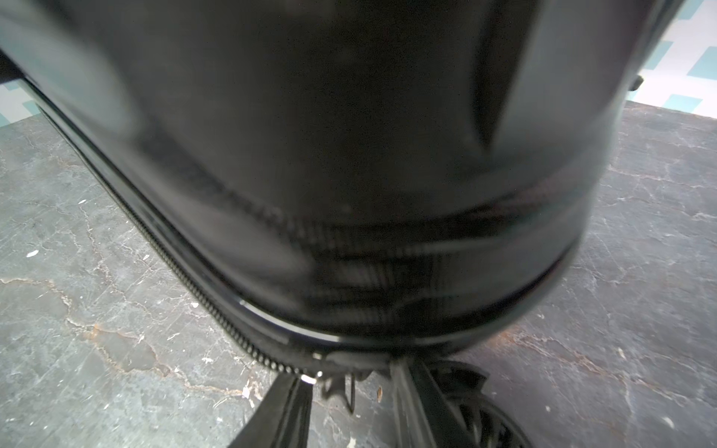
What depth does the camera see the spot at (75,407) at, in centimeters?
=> 14.6
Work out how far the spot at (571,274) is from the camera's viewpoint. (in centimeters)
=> 18.0
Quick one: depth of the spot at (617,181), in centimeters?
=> 23.7
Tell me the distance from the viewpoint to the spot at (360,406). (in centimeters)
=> 13.7
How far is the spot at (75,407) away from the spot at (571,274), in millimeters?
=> 326
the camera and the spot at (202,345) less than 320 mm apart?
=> yes
